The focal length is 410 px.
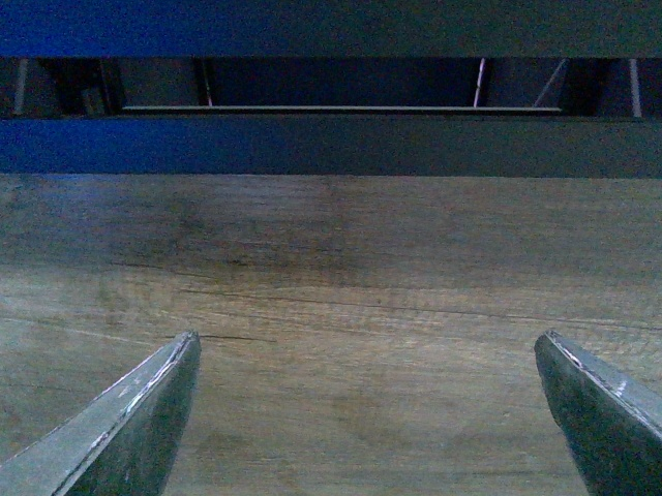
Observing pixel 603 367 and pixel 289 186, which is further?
pixel 289 186

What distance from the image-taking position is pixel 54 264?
26.3 centimetres

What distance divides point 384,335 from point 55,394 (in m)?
0.26

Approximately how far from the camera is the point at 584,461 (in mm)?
84

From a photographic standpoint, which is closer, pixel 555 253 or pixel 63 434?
pixel 63 434

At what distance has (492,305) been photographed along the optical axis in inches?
10.15

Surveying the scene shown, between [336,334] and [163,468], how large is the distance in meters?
0.19

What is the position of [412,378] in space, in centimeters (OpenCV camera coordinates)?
(5.7, 8.8, 28.9)

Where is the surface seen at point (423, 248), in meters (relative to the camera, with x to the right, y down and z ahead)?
(0.055, -0.003, 0.244)

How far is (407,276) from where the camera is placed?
25.2cm

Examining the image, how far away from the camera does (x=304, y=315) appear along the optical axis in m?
0.27

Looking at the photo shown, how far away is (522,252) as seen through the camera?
0.794 ft

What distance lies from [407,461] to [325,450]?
0.07 meters

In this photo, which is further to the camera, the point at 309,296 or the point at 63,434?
the point at 309,296

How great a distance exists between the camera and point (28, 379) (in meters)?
0.31

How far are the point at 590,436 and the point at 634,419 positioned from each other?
0.045 feet

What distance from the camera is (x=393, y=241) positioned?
242mm

